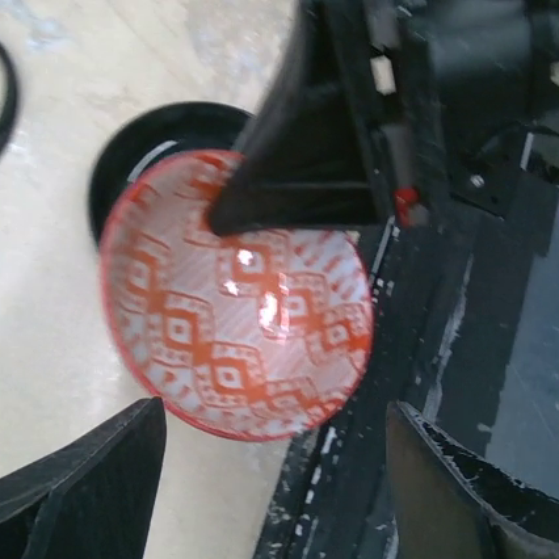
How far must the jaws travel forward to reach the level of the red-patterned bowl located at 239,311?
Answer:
about 0.098 m
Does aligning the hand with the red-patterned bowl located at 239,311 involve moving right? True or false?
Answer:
false
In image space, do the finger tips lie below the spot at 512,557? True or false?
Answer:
false
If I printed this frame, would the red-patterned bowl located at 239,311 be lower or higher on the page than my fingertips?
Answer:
higher
